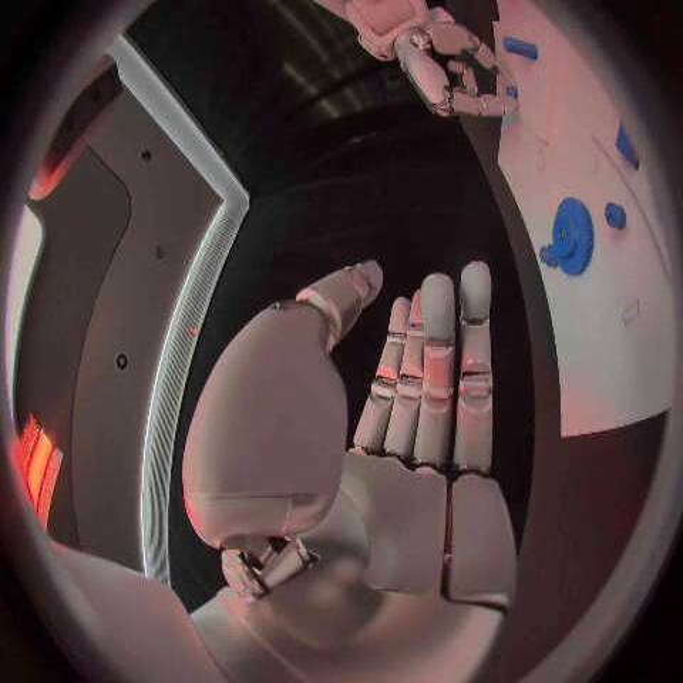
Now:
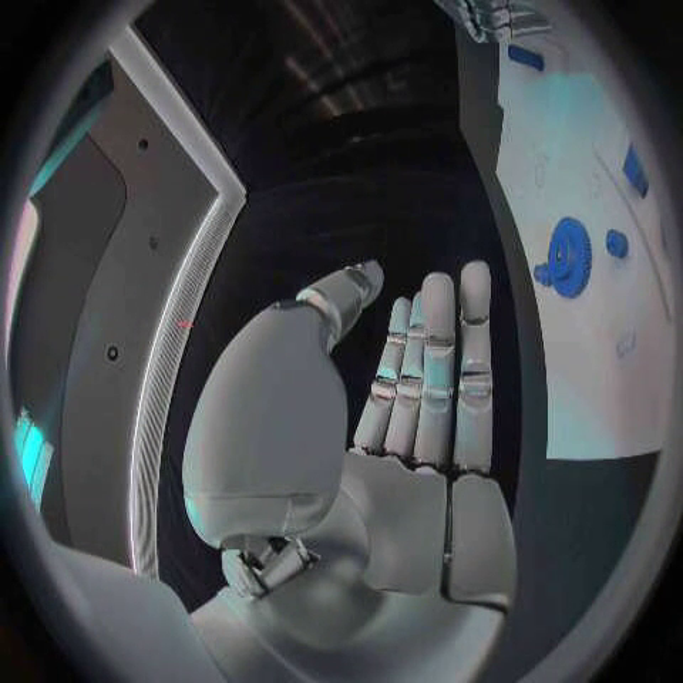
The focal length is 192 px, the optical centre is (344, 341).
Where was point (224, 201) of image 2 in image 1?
[227, 208]
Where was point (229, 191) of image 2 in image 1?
[233, 197]
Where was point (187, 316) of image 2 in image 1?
[194, 323]
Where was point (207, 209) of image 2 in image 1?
[211, 217]
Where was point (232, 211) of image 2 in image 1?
[236, 217]
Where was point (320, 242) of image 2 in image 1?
[325, 243]
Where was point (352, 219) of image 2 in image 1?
[356, 219]
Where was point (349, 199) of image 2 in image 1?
[352, 199]
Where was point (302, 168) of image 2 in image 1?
[304, 172]
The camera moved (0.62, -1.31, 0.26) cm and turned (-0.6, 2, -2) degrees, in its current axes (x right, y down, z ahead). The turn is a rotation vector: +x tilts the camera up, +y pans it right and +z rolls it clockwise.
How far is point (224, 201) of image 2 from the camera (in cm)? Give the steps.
Same point in image 1: (227, 208)
Lens distortion: too large to triangulate
Estimated depth ≈ 131.9 cm
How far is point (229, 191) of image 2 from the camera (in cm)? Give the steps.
Same point in image 1: (233, 197)
Lens distortion: too large to triangulate
Estimated depth ≈ 134.2 cm
